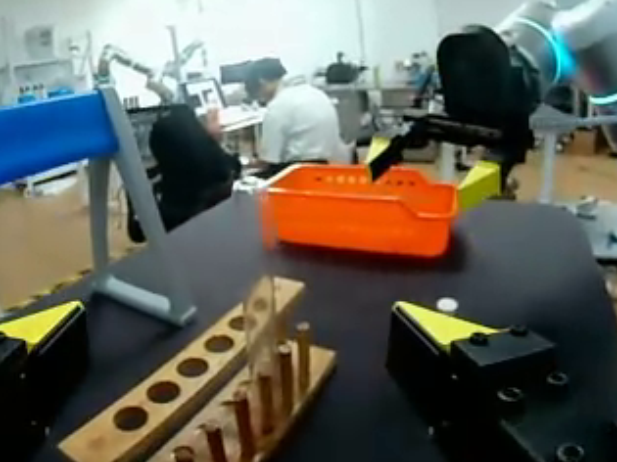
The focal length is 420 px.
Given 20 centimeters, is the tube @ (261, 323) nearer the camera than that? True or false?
False.
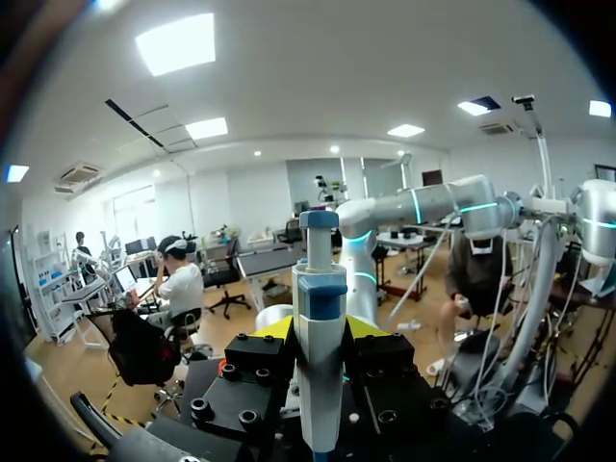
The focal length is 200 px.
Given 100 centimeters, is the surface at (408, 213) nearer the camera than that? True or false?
True.
